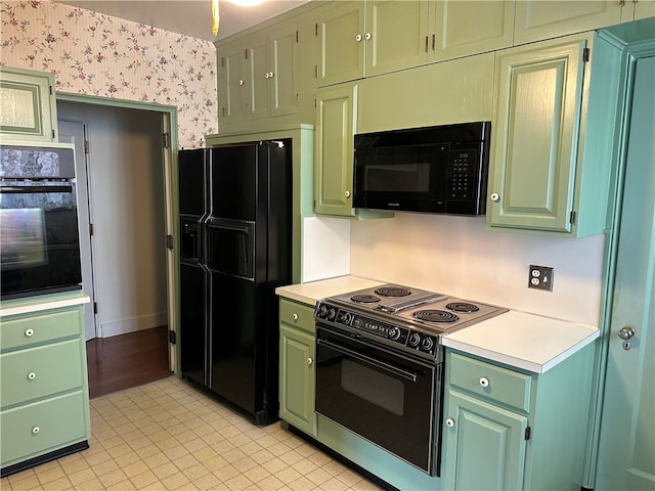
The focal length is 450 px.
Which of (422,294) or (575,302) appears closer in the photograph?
(575,302)

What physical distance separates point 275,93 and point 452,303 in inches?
75.3

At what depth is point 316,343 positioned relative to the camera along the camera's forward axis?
2.51m

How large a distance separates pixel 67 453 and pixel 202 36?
3.02 m

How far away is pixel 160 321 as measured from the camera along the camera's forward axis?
5.02 meters

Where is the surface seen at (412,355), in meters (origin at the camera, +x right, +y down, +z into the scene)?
(0.38, 0.49, 2.01)

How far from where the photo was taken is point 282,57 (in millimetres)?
3123

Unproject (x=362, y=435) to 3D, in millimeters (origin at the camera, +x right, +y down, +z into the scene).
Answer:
(179, 965, 2299)

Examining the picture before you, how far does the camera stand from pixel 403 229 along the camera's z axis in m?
2.78

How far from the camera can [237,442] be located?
2760 mm

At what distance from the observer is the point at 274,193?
2.83 meters

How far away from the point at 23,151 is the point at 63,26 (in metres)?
1.12

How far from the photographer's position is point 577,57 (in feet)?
5.58

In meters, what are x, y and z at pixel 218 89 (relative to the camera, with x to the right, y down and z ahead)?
(-0.90, -1.29, 3.73)

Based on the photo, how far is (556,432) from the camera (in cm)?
188

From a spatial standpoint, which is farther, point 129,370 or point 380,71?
point 129,370

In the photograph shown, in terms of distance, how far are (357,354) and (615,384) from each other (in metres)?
1.20

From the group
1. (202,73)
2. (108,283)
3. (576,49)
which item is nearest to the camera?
(576,49)

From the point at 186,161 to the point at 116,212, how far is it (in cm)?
176

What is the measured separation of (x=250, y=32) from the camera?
3.34 metres

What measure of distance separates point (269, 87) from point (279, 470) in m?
2.51

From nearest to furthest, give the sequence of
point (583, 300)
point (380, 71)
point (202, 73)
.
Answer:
point (583, 300), point (380, 71), point (202, 73)

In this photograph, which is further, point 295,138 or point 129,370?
point 129,370
